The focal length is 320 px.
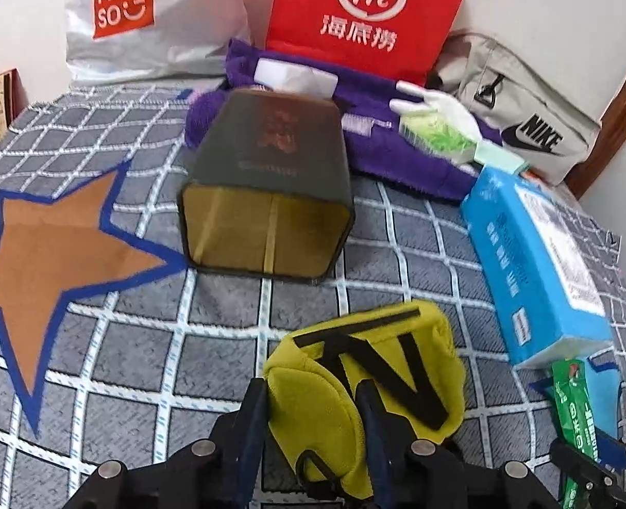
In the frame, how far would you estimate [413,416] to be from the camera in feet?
0.411

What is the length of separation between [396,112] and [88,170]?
1.146ft

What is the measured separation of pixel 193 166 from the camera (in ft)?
0.440

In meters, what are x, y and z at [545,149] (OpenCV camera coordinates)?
(0.380, -0.195, 0.404)

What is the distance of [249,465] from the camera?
0.235 feet

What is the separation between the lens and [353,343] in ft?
0.433

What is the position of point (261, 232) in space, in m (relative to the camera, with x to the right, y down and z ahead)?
(-0.024, -0.011, 0.149)

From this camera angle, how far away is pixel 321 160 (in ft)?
0.500

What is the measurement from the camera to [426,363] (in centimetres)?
14.0

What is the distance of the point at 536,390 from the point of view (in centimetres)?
16.9

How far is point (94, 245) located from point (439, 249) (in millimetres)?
240

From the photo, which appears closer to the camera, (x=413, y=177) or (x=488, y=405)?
(x=488, y=405)

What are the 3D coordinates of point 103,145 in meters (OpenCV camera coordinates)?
(-0.183, -0.105, 0.225)

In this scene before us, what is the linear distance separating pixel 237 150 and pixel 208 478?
5.30 inches

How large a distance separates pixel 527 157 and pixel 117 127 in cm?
56.3

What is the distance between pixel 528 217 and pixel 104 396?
0.285 metres

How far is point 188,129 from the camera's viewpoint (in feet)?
0.747

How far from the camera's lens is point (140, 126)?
0.822 feet

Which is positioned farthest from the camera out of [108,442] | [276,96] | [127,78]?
[127,78]

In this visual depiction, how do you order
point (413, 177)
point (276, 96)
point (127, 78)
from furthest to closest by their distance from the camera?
point (127, 78) → point (413, 177) → point (276, 96)

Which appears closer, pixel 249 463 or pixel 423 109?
pixel 249 463

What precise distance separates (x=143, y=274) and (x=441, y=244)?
0.688 ft

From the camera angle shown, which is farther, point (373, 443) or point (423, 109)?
point (423, 109)
